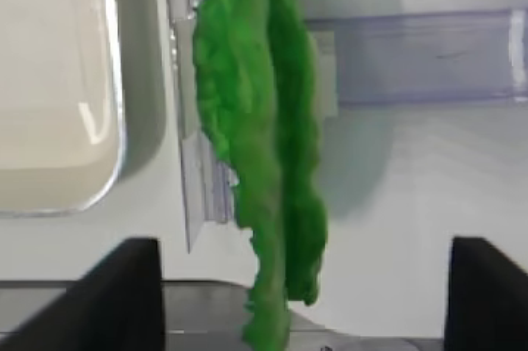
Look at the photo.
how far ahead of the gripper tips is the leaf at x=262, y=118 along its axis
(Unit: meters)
0.030
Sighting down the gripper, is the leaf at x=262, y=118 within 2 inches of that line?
Yes.
